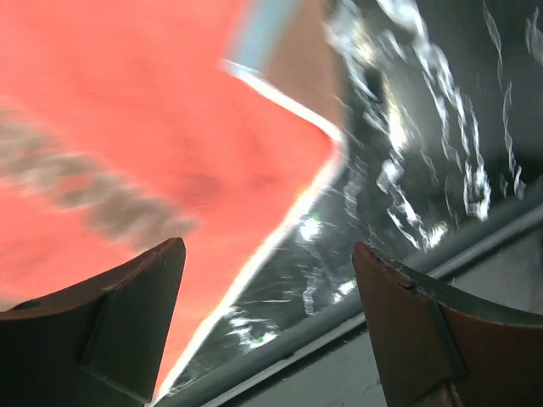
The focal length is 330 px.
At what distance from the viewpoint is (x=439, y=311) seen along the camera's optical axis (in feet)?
0.25

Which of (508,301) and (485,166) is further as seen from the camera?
(508,301)

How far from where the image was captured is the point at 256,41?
0.20m

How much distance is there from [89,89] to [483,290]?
34.8cm

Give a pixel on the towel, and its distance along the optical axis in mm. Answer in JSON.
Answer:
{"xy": [127, 127], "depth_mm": 201}

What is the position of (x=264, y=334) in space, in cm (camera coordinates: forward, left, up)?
(26.8, 0.7, -10.4)

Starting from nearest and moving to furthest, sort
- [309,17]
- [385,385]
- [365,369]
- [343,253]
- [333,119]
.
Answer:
1. [385,385]
2. [309,17]
3. [333,119]
4. [343,253]
5. [365,369]

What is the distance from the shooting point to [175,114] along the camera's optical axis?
0.669 feet

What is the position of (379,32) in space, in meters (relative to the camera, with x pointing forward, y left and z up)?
(0.216, -0.070, 0.115)

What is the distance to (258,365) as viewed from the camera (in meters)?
0.28

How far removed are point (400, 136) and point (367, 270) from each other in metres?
0.15

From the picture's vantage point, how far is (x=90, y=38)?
0.18 metres

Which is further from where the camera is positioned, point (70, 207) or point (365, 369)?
point (365, 369)

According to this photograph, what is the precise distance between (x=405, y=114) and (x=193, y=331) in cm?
22.6

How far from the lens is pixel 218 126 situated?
21.1cm

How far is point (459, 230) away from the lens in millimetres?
276

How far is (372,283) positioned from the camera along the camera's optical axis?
4.83 inches

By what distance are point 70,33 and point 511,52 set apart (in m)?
0.29
